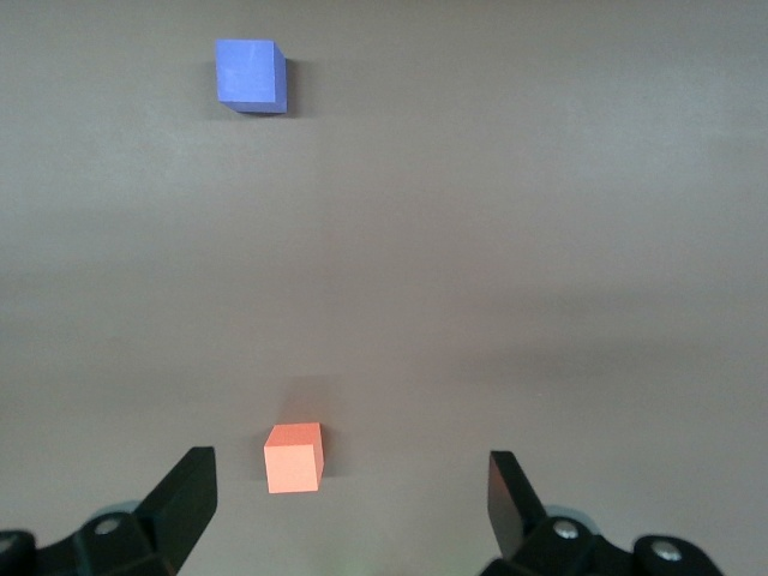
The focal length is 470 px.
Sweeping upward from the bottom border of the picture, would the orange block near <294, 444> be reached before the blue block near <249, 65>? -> yes
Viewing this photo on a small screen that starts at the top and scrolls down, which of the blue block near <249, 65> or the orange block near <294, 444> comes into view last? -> the orange block
